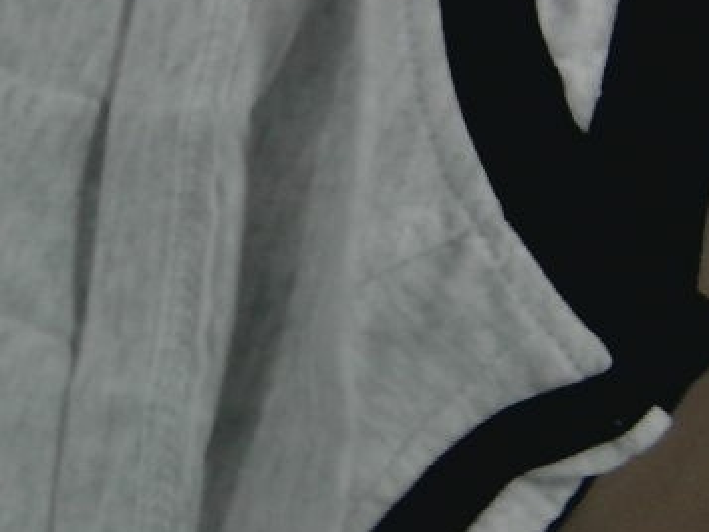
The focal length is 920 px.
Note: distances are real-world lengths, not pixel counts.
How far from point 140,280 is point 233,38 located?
0.147 ft

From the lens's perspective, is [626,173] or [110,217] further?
[626,173]

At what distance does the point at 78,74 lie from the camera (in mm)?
148

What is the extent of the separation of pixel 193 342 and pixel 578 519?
0.266 feet

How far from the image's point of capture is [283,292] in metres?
0.158

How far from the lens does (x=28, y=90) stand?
146 mm

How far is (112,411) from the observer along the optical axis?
150 millimetres

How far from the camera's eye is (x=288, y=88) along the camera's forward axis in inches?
6.28

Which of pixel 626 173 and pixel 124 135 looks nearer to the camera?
pixel 124 135

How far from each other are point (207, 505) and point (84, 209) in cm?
5.3

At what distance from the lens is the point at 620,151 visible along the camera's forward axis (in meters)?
0.179

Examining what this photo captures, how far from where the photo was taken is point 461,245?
16.7 cm

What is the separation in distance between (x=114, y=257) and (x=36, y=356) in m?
0.020

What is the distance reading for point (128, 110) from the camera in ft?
0.494

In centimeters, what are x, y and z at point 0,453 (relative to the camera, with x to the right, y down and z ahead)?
(-5.6, 3.0, 14.4)

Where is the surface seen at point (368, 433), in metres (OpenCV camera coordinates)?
(0.002, 0.029, 0.162)

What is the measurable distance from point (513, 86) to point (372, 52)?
0.089 ft

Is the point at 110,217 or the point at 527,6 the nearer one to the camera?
the point at 110,217

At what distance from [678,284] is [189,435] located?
0.301 feet

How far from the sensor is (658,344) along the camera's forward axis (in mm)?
173

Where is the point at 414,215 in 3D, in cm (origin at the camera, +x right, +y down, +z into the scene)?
(1.1, -0.9, 16.6)
